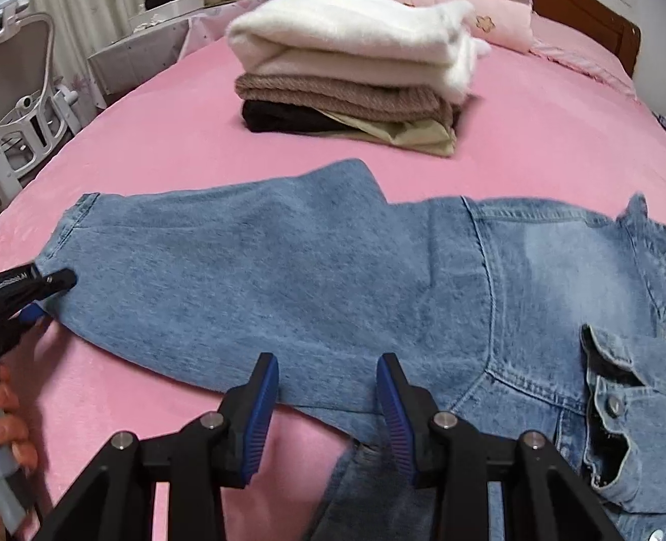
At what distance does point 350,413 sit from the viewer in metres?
0.135

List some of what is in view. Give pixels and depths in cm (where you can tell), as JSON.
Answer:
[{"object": "pink bed", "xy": [554, 144], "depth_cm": 33.8}, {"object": "white office chair", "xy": [6, 98]}, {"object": "blue denim jacket", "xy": [427, 296], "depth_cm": 18.0}]

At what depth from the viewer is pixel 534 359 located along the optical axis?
155 millimetres

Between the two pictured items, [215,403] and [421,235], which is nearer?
[215,403]

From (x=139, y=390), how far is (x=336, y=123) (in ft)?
1.039

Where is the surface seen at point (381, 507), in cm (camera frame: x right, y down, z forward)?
(2.4, 11.4, 11.5)

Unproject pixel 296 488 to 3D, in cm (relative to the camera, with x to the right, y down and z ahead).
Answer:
(-1.8, 10.9, 12.7)

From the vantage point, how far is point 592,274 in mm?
199

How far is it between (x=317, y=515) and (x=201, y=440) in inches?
3.79

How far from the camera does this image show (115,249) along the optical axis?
222mm

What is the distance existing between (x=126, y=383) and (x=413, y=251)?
212 millimetres

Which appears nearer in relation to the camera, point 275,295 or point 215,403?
point 215,403

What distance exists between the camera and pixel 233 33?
251 millimetres

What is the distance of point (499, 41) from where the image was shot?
2.324 feet

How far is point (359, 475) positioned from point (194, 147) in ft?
1.231

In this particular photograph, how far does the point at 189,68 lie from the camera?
57.9 centimetres

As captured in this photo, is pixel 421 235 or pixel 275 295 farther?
pixel 421 235

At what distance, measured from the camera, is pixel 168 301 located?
0.189 m
